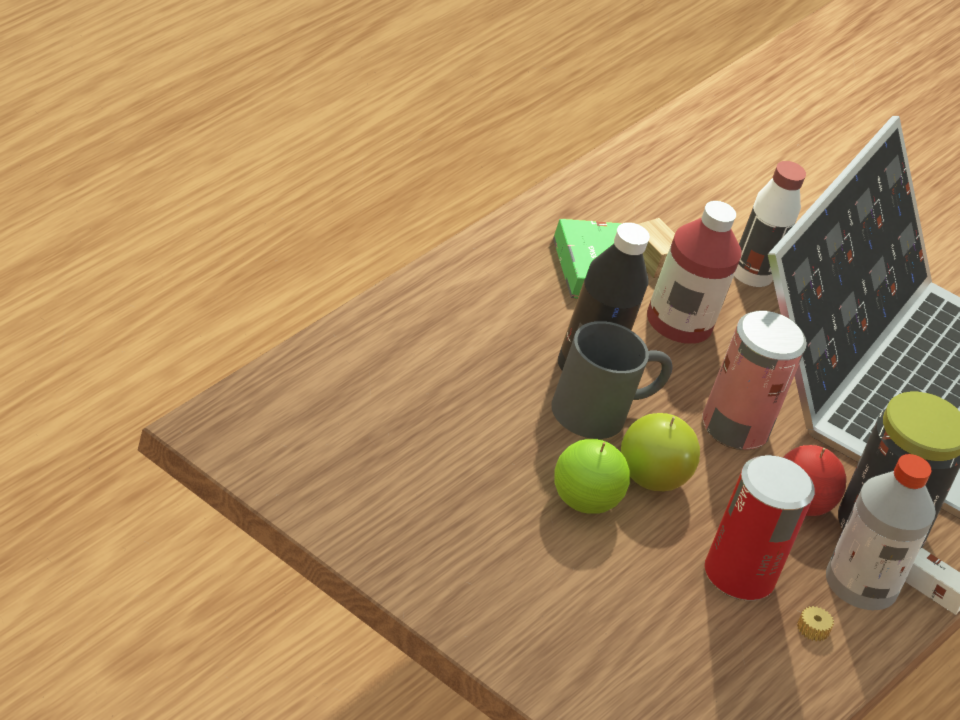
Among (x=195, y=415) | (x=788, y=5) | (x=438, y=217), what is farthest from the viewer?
(x=788, y=5)

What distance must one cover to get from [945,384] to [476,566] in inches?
23.03

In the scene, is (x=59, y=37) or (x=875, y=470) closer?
(x=875, y=470)

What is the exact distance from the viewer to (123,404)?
12.273 feet

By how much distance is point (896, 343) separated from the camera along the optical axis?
3130 mm

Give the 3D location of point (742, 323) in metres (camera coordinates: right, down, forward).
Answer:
(0.240, -0.033, 2.914)

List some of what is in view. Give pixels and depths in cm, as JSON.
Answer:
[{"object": "bottle", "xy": [696, 276], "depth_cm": 301.7}]

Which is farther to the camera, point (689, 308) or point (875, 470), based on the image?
point (689, 308)

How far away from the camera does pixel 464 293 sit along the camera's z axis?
9.991 ft

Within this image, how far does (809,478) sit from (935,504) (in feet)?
0.519

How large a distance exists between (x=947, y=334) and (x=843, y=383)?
0.538ft

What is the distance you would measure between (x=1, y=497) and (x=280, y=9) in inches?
42.96

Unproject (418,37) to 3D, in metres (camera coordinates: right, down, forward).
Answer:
(-0.086, -0.450, 4.452)

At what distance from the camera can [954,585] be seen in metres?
2.863

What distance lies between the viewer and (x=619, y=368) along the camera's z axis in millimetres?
2955

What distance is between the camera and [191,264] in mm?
3962

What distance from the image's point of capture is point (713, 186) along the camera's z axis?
3.275 meters

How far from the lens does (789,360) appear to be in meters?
2.898
